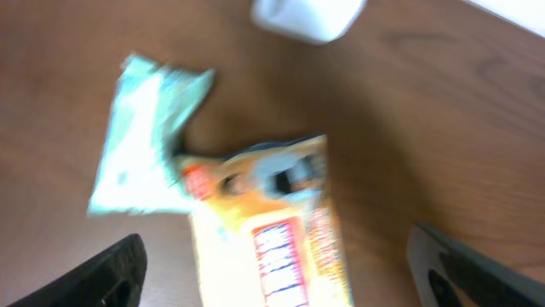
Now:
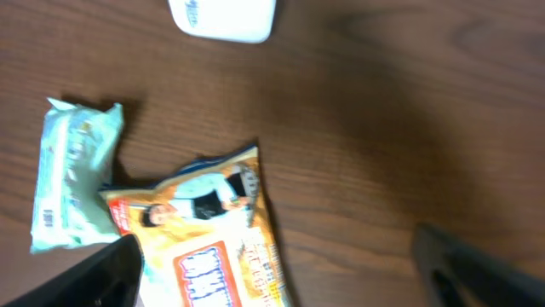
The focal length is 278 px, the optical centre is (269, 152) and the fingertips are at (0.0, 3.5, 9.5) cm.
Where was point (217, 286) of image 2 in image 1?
[290, 260]
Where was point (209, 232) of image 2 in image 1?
[285, 207]
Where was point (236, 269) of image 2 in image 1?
[306, 246]
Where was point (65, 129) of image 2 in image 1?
[156, 87]
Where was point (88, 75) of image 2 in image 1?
[163, 42]
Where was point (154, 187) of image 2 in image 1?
[229, 158]
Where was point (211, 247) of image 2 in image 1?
[287, 222]
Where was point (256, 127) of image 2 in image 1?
[316, 117]
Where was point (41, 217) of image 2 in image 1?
[108, 176]
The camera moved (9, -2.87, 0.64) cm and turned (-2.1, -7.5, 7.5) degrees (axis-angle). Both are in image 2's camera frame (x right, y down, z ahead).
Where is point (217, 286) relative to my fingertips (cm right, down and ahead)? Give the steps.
Same point in image 1: (290, 260)
Lens distortion: small
With the camera's turn undone = (290, 260) rotated by (2.1, 7.5, -7.5) degrees = (340, 245)
Disparity in x = 340 - 217 = 123 px
Pixels from centre = 340 - 269 = 71 px
Depth = (focal length × move right - pixels from centre × move ahead) / disparity = (278 × 9 - 71 × 0.64) / 123 = (2502 - 45.44) / 123 = 2456.56 / 123 = 20.0 cm
Right of the camera = (x - centre x) × depth / focal length = (217 - 269) × 20.0 / 278 = -3.7 cm
Down from the camera = (y - centre y) × depth / focal length = (286 - 152) × 20.0 / 278 = 9.6 cm
From the fingertips = (right, down, depth) - fingertips = (-3.7, 9.6, 20.0) - (0.0, 3.5, 9.5) = (-3.7, 6.1, 10.5) cm
Would closing now pinch that exact spot? no
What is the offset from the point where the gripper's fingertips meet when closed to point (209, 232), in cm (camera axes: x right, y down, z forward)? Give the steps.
Same point in image 1: (285, 207)
Lens distortion: small
With the camera's turn undone = (285, 207) rotated by (2.1, 7.5, -7.5) degrees = (328, 192)
Disparity in x = 328 - 209 = 119 px
Pixels from centre = 328 - 269 = 59 px
Depth = (focal length × move right - pixels from centre × move ahead) / disparity = (278 × 9 - 59 × 0.64) / 119 = (2502 - 37.76) / 119 = 2464.24 / 119 = 20.7 cm
Right of the camera = (x - centre x) × depth / focal length = (209 - 269) × 20.7 / 278 = -4.5 cm
Down from the camera = (y - centre y) × depth / focal length = (232 - 152) × 20.7 / 278 = 6.0 cm
From the fingertips = (right, down, depth) - fingertips = (-4.5, 6.0, 20.7) - (0.0, 3.5, 9.5) = (-4.5, 2.5, 11.2) cm
Would closing now pinch that exact spot? no
